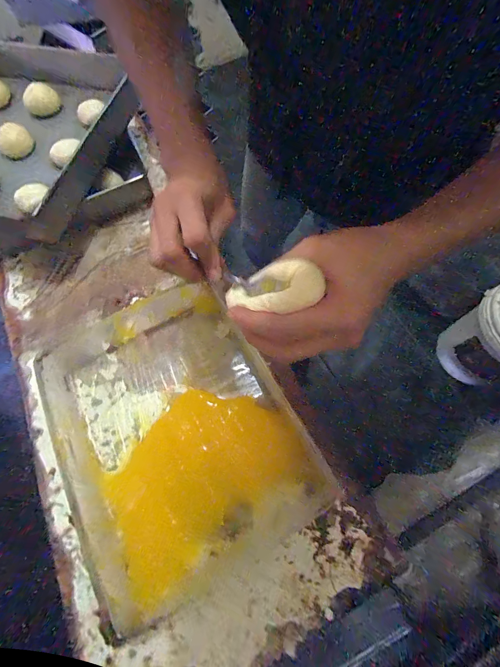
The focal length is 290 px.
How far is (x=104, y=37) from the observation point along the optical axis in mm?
803

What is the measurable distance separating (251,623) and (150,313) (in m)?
0.442

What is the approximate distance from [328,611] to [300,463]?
0.159m

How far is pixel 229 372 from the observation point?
449mm

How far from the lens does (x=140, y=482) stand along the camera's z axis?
0.397 meters

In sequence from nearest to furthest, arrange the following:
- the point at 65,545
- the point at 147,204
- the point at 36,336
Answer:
the point at 65,545 → the point at 36,336 → the point at 147,204

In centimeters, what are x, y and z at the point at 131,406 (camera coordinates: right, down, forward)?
(-18.1, 11.1, 43.8)

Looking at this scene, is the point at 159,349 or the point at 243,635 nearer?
the point at 243,635

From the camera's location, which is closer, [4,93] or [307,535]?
[307,535]

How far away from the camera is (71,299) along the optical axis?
521mm

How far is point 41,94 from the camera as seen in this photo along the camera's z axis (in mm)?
601

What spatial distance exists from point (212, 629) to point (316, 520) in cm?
17.1

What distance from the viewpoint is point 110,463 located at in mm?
408

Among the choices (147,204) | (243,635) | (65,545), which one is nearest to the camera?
(243,635)

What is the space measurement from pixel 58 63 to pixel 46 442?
3.142ft

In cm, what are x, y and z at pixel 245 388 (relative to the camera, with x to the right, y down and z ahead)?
(-0.6, 8.3, 43.7)

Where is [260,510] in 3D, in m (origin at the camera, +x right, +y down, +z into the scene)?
(0.015, 0.237, 0.383)

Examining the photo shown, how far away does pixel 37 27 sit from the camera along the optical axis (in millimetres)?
731

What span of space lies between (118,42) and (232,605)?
1306 mm

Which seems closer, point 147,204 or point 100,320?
point 100,320

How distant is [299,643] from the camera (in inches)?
12.79

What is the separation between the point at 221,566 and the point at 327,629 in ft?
0.447

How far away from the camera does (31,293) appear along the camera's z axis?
0.528 metres
